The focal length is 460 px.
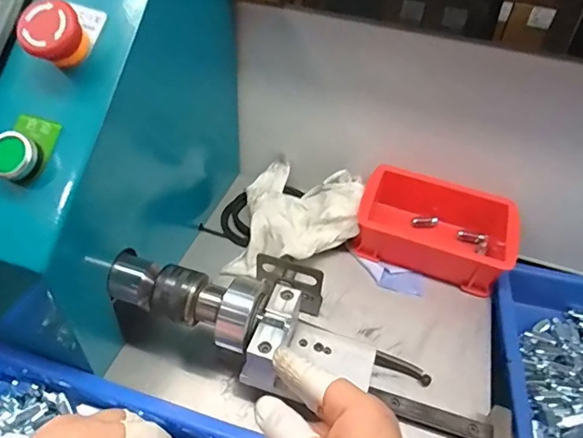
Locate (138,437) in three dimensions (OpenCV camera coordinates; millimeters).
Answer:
(-90, 128, 270)

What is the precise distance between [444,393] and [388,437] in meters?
0.16

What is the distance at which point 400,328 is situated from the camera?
420 millimetres

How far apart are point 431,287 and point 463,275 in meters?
0.03

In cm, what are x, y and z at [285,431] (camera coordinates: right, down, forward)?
(-0.3, 11.4, 24.7)

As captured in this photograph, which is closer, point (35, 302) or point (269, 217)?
point (35, 302)

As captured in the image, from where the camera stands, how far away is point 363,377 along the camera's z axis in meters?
0.35

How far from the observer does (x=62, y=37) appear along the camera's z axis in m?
0.27

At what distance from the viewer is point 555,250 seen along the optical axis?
663 mm

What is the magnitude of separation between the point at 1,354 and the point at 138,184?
205mm

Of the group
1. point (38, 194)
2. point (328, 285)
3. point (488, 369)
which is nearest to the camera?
point (38, 194)

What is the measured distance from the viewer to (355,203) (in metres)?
0.47

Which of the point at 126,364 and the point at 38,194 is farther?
the point at 126,364

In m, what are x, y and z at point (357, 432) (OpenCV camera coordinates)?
(0.034, 0.110, 0.238)

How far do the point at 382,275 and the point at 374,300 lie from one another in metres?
0.03

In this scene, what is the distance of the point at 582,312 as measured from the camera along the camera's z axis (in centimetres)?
46.1

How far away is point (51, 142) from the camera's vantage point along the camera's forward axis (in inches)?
11.37

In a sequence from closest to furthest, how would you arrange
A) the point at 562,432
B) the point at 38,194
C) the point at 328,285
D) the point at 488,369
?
the point at 38,194
the point at 562,432
the point at 488,369
the point at 328,285

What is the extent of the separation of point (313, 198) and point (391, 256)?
3.99 inches

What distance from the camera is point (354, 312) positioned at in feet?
1.41

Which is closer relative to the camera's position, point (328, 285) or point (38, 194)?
point (38, 194)

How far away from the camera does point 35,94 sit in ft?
0.98

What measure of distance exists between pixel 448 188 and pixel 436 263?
8.6 centimetres
